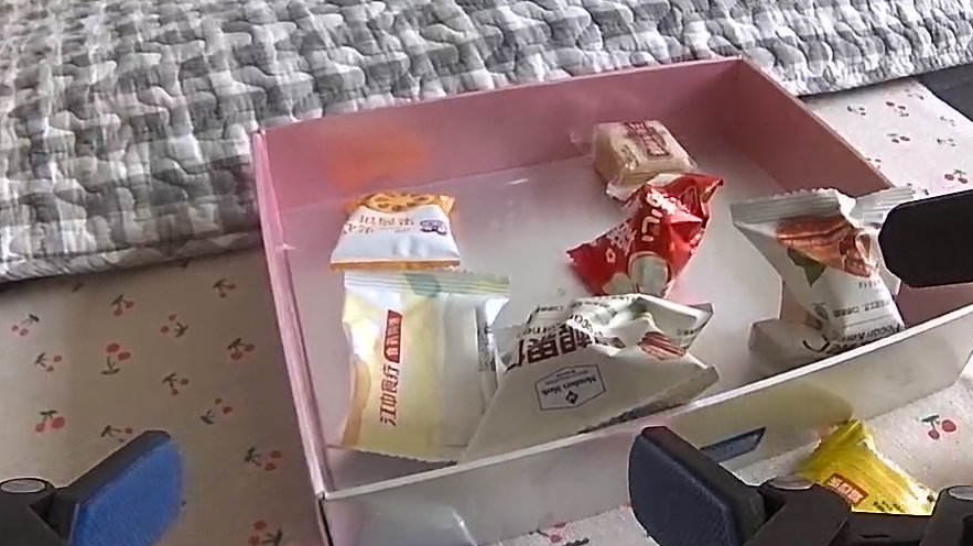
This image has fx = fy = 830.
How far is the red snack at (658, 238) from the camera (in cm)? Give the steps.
Physical size ≈ 3.3 cm
Edges: (628, 203), (684, 267)
Size in pixels = √((684 - 628)² + (267 - 203)²) = 85 px
Distance = focal length · physical size / size in pixels = 830 · 3.3 / 85 = 32.2 cm
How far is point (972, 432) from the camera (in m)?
0.252
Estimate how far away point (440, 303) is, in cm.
31.1
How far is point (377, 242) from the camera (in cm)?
32.9
